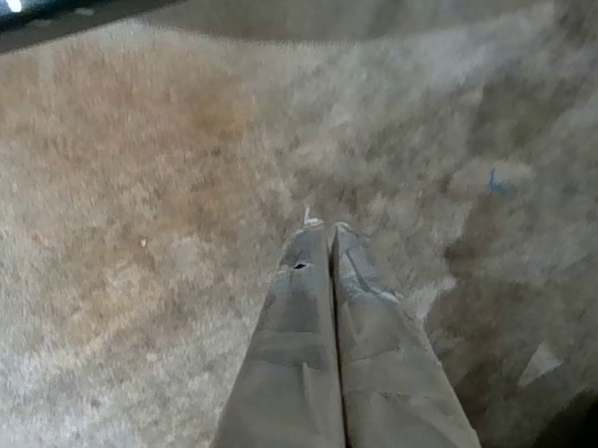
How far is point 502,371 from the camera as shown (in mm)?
540

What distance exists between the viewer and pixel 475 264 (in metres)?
0.53

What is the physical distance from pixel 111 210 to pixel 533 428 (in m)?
0.44

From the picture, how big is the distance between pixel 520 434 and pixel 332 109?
352 millimetres

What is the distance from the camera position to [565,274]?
1.736 ft

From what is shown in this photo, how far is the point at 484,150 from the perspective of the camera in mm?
512

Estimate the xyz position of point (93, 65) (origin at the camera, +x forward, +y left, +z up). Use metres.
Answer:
(0.492, 0.173, 0.133)

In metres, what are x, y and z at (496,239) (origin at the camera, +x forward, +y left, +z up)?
(0.523, -0.173, -0.015)

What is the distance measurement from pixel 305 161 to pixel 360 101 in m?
0.07

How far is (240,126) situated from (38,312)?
250 millimetres

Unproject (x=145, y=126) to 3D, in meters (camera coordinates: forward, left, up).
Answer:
(0.500, 0.132, 0.083)

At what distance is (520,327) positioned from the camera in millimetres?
534

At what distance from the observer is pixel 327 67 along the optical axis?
499 mm

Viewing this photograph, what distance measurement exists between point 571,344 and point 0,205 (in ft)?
1.74

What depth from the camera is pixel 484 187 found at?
516mm

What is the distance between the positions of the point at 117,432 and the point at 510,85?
47.2 cm

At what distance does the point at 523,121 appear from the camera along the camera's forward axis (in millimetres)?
510

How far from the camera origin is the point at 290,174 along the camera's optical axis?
50.9 cm
